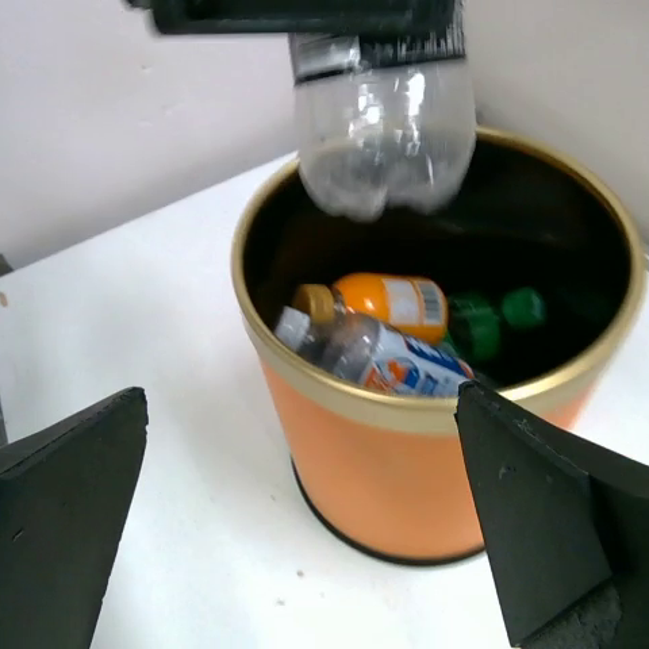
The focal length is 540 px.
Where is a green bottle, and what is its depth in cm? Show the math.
Pixel: (482, 321)
Opposite edges: (448, 330), (545, 321)
Apparent span = √((545 − 448)² + (330 − 321)²) = 97 px
Actual span ≈ 7.7 cm
Depth = focal length × actual span ÷ apparent span = 540 × 7.7 ÷ 97 = 42.9 cm
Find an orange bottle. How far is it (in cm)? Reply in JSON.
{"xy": [406, 303], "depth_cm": 40.9}
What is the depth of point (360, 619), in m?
0.417
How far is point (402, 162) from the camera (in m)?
0.174
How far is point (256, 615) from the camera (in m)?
0.426
